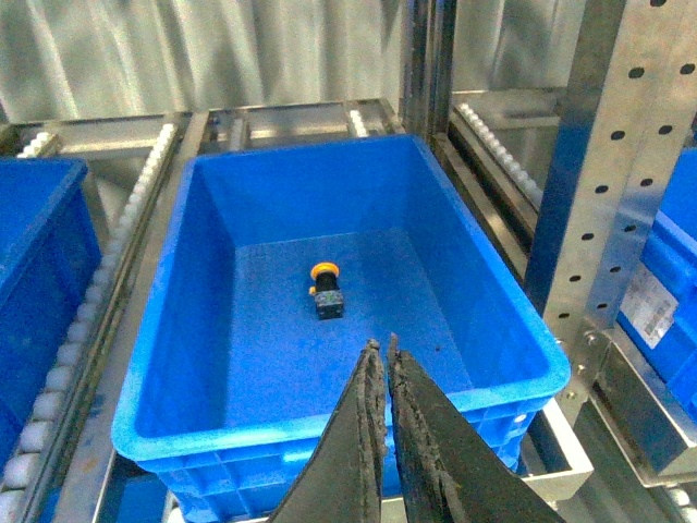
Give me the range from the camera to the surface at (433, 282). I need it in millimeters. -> 609 mm, roughly.
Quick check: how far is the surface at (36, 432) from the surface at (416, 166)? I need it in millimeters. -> roughly 570 mm
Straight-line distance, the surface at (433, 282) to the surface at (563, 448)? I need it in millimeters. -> That's roughly 274 mm.
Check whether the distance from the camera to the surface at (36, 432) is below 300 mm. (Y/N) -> N.
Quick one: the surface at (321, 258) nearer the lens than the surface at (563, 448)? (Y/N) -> N.
